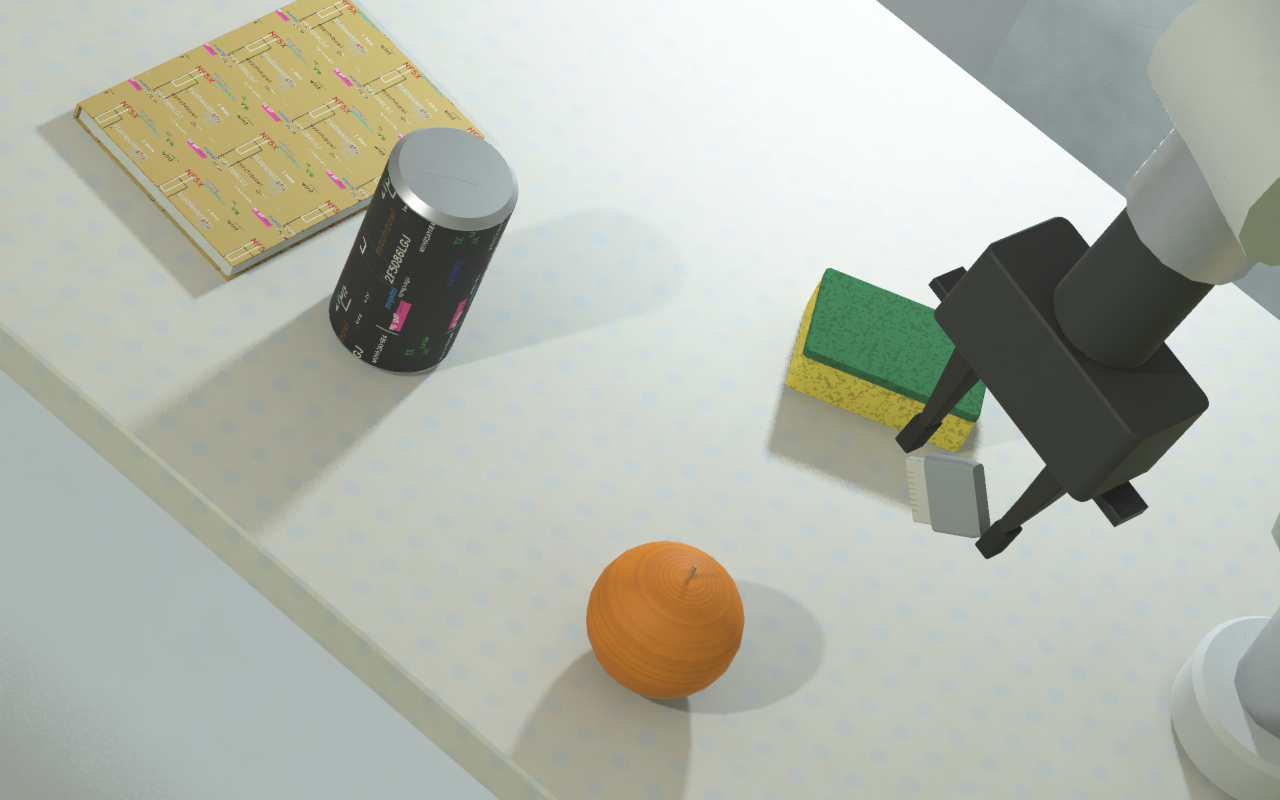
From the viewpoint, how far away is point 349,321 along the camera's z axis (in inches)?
81.63

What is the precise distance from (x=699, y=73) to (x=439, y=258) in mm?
327

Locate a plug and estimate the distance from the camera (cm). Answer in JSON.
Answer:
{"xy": [949, 494], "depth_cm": 178.8}

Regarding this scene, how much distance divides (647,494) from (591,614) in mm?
123

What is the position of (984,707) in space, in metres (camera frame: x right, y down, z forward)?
(0.173, 0.154, 2.078)

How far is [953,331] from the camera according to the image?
1727mm

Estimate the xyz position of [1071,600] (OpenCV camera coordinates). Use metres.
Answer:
(0.223, 0.104, 2.141)

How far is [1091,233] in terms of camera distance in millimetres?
2317

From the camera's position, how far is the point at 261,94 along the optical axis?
2164 millimetres

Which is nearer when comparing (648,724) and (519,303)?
(648,724)

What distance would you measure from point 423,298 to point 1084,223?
45.5 centimetres

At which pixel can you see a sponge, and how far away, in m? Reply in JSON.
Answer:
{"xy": [877, 357], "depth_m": 2.158}

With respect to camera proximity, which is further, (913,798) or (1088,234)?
(1088,234)

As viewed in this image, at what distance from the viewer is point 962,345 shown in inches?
67.93

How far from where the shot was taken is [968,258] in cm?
227.3

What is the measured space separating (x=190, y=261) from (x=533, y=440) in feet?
0.642

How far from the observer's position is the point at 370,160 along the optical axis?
7.085ft

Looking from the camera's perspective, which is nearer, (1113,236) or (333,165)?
(1113,236)

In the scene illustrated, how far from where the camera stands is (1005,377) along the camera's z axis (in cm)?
171.3
